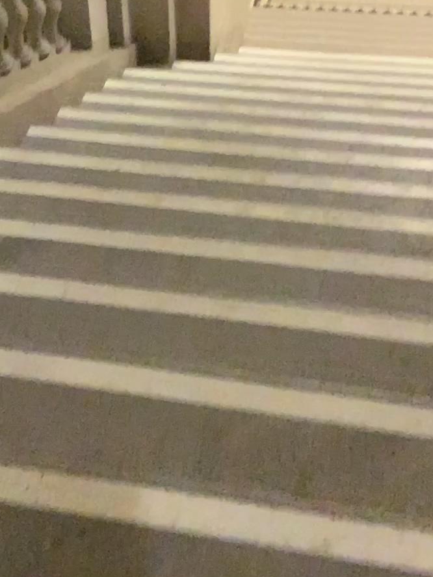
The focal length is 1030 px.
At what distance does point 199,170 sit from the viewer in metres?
3.04

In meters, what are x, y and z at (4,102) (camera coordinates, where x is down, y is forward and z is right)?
(-0.59, 3.24, -0.68)

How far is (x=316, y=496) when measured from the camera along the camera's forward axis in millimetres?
1353

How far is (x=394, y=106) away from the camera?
407cm

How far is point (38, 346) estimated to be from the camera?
1.93 meters

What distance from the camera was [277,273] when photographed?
228cm

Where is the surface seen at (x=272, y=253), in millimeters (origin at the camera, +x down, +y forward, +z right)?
(-82, 2394, 127)

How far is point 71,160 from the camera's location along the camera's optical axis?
3.07 m

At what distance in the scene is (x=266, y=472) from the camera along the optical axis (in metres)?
1.40

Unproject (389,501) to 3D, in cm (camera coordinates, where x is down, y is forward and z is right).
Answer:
(28, 145, 23)

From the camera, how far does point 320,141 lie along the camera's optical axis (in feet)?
11.3

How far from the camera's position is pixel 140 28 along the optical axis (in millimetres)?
4785
